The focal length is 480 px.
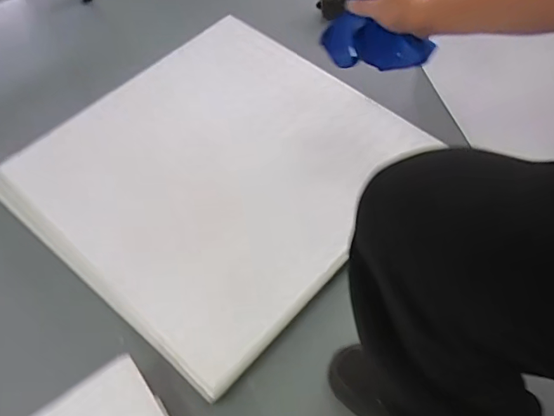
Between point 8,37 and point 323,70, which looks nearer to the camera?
point 323,70

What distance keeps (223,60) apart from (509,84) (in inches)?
22.23

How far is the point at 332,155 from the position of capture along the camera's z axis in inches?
34.58

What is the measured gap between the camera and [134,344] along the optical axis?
29.65 inches

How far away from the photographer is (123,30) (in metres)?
1.39

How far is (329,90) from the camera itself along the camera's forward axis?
95.0cm

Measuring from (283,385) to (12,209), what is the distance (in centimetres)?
57.4

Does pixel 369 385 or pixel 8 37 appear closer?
pixel 369 385

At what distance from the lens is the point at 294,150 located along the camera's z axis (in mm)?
892

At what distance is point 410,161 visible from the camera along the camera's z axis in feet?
1.17

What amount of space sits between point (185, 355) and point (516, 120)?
2.219 feet

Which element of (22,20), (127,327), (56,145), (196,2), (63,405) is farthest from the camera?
(196,2)

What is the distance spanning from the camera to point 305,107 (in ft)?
3.07

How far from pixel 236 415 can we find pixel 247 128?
0.51 metres

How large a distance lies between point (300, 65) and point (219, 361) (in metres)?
0.62

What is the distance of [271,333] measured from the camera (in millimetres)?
710

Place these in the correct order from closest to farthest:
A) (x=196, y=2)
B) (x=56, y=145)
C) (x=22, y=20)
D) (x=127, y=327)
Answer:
1. (x=127, y=327)
2. (x=56, y=145)
3. (x=22, y=20)
4. (x=196, y=2)

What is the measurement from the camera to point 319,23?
1108 millimetres

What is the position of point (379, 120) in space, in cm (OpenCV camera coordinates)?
(19.2, -16.4, 88.9)

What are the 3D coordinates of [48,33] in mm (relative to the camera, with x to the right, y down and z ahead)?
(-605, -461, 1300)

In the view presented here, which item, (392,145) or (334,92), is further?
(334,92)

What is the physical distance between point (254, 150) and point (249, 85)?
0.16m

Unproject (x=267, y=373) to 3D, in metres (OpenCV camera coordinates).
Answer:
(-0.014, 0.250, 0.716)
